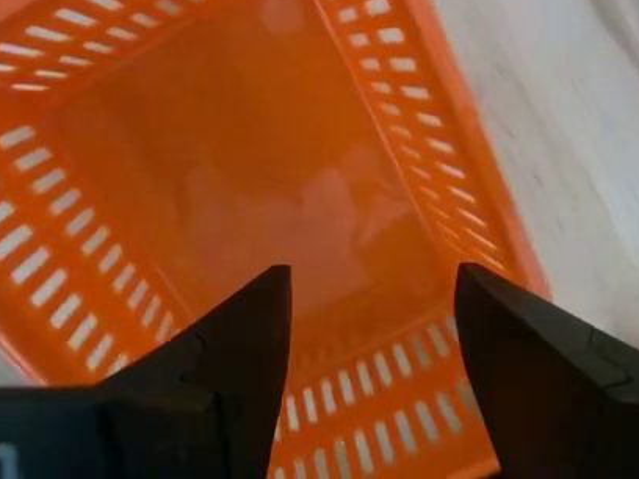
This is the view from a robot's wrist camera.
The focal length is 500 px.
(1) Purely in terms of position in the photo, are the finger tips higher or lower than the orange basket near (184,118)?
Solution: The finger tips are lower in the photo.
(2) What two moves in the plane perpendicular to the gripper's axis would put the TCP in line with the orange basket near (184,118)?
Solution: It's 5.5 cm to the left and 2.4 cm up.
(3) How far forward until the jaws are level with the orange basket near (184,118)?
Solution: 6.2 cm in the pointing direction.
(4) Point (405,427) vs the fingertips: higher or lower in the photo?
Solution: Point (405,427) is lower in the photo.
